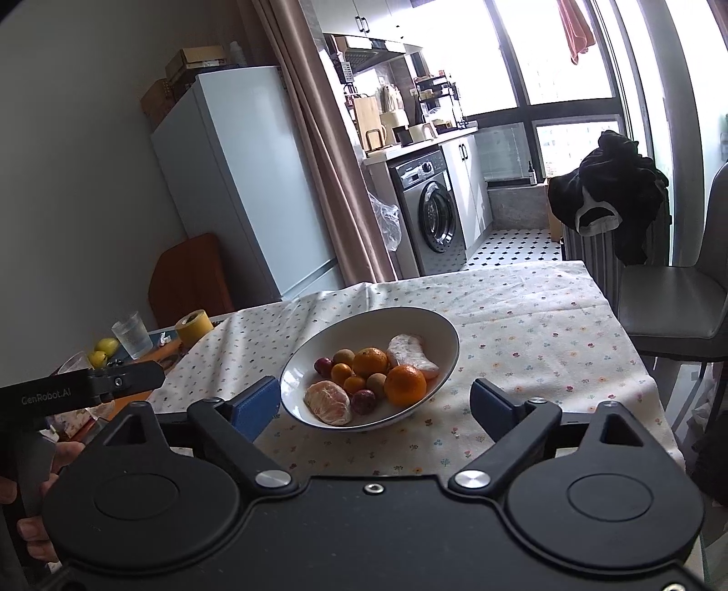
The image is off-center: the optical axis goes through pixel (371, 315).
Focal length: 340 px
**Estimate the offset from the camera to the yellow tape roll in metres, expressed along x right, y down, z forward.**
-0.367, 0.053, 0.633

